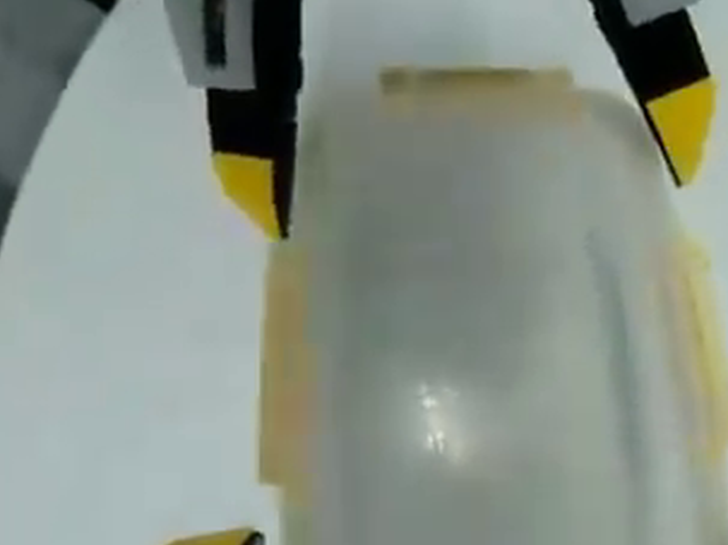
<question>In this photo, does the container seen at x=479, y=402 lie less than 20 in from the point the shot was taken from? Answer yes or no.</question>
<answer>Yes.</answer>
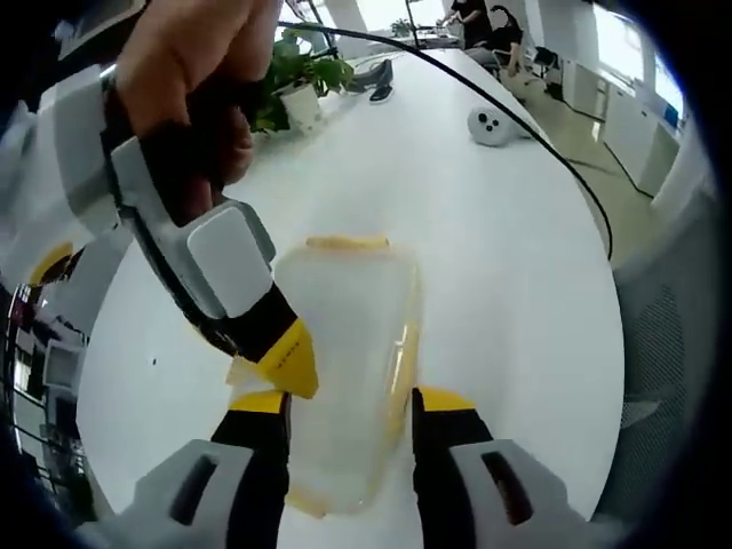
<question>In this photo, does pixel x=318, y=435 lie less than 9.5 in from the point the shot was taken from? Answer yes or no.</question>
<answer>Yes.</answer>
